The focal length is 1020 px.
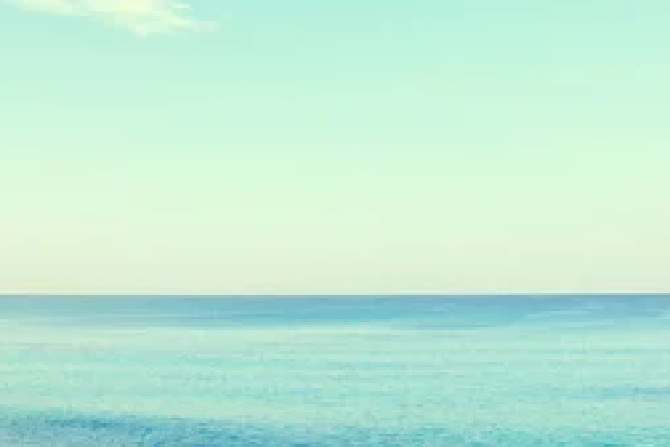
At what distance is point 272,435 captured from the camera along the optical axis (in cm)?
3313

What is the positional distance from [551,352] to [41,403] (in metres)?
44.7

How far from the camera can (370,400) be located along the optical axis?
43.6 metres

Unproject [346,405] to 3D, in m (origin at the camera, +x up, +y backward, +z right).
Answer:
(-6.97, -41.54, 0.29)

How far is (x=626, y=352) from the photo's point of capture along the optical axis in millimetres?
75588

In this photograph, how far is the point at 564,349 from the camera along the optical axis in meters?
78.5

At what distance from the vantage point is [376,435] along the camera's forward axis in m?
33.6

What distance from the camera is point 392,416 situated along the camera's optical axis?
3828cm

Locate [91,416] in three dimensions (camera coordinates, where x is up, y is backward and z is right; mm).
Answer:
(-6770, -36092, -8583)

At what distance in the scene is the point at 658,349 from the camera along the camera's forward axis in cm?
7751

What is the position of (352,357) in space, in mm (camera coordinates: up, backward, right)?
(-8604, -69492, 858)

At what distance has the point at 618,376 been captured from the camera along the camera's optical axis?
185 feet

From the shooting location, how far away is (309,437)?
32.7 meters
